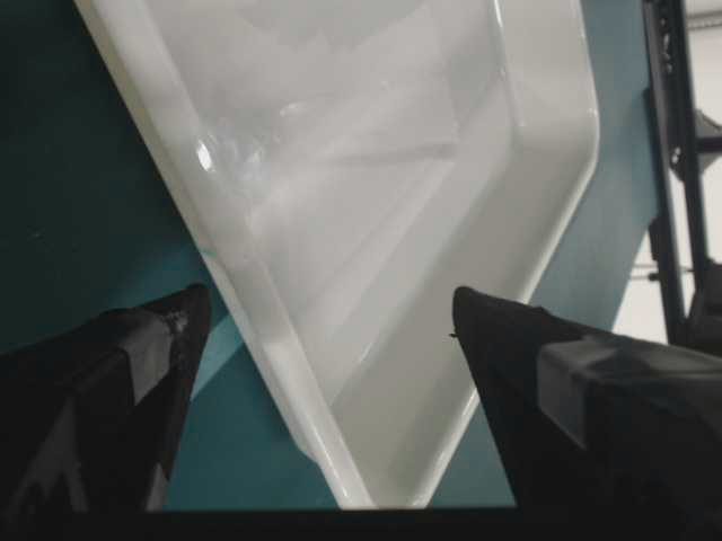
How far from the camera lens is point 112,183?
7.13 inches

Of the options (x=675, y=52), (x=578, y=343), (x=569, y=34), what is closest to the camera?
(x=578, y=343)

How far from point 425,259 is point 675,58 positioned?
58.3cm

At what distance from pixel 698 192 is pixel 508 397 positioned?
2.636 feet

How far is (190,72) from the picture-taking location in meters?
0.198

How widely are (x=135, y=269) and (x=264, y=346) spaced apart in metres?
0.041

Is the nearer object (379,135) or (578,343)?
(578,343)

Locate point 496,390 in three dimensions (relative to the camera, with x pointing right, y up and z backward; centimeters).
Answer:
(2.9, -2.4, -14.0)

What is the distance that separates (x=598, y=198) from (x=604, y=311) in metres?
0.093

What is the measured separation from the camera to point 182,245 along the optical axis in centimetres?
20.1

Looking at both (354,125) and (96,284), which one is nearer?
(96,284)

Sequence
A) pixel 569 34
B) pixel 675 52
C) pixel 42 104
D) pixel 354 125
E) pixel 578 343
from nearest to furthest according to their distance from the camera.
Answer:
pixel 578 343, pixel 42 104, pixel 354 125, pixel 569 34, pixel 675 52

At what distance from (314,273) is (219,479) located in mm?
75

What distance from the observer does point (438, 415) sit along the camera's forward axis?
0.861 ft

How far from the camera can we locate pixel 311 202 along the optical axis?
246 millimetres

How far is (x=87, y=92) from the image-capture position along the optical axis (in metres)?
0.174

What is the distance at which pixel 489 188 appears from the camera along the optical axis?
1.190 feet

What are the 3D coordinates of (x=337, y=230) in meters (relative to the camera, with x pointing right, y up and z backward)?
(-0.004, 0.013, -0.259)

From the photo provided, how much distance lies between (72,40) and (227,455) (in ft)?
0.418

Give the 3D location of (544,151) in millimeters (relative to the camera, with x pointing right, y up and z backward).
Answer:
(108, 63, -393)

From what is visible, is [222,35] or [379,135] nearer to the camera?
[222,35]

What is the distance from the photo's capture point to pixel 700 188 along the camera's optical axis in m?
0.834

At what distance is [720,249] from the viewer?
1.311 m
